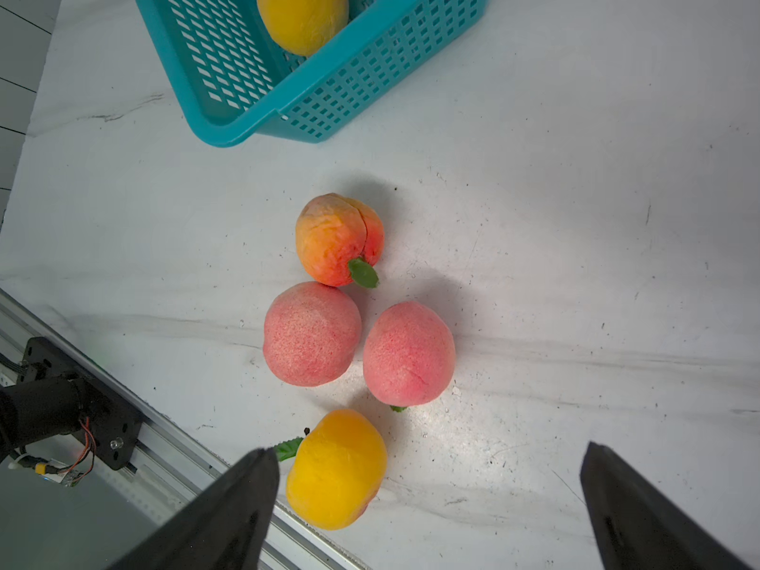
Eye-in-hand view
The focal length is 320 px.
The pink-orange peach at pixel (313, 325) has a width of 69 mm.
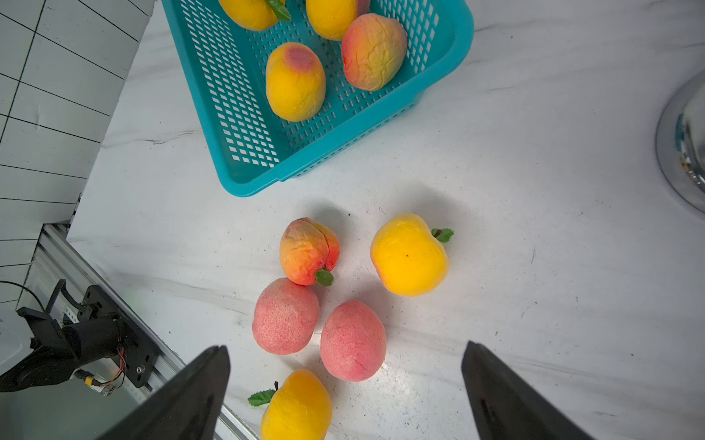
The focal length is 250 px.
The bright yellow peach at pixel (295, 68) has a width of 68 mm.
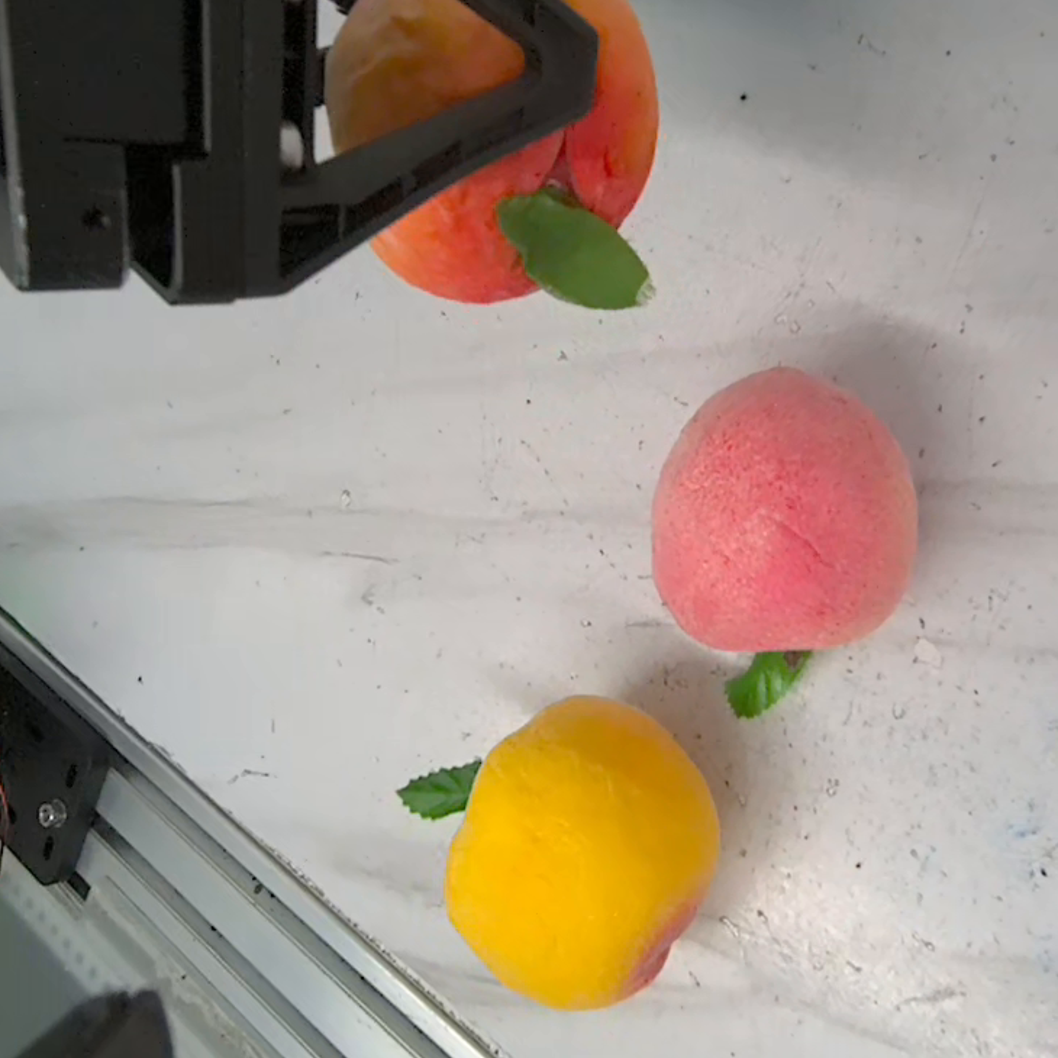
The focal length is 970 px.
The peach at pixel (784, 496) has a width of 66 mm.
